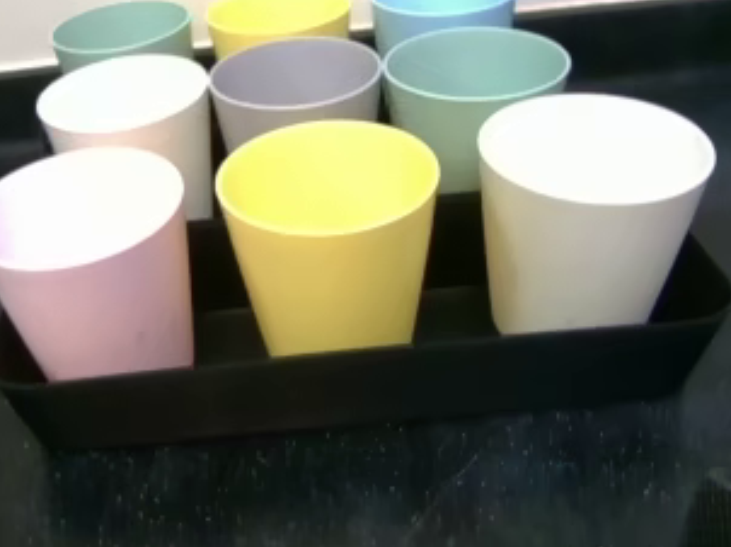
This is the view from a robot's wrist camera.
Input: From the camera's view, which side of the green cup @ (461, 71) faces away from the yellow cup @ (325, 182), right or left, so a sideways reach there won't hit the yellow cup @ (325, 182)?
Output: right
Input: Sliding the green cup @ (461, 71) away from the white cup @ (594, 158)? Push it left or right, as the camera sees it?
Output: left
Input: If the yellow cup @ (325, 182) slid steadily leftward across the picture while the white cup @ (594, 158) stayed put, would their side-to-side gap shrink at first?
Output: no
